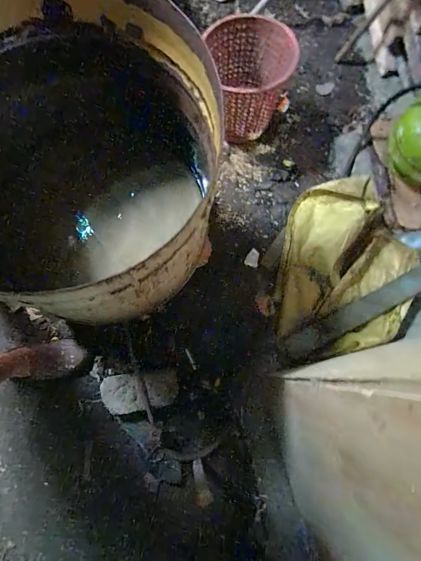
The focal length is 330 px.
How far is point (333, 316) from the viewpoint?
1037 mm

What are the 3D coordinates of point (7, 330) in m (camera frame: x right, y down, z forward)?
(-0.665, 0.163, 1.056)

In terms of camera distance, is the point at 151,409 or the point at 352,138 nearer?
the point at 151,409

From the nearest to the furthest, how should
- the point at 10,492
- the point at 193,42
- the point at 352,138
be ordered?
the point at 193,42 < the point at 10,492 < the point at 352,138

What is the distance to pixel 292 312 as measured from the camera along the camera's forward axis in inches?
42.13

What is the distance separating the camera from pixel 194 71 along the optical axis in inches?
24.93

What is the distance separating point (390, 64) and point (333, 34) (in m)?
0.252

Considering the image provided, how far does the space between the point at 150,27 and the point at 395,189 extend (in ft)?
2.803

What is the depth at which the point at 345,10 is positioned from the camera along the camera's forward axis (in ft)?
4.565

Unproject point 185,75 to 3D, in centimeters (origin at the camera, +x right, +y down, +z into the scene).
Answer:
(-5.0, -40.7, 66.9)

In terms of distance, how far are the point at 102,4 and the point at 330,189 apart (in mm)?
751

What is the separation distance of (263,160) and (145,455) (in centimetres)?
107.0

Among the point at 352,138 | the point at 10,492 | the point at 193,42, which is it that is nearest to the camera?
the point at 193,42

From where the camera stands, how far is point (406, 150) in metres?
1.024

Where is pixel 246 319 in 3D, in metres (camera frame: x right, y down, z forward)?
(0.118, 0.130, 1.105)

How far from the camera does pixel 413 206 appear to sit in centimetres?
105.7

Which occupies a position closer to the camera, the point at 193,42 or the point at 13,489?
the point at 193,42

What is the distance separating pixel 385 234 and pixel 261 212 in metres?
0.400

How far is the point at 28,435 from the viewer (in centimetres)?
99.7

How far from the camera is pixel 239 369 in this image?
1.059m

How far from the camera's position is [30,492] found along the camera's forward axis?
0.960m

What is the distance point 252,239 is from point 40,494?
1.036 metres

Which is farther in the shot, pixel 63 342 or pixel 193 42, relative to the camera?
pixel 63 342
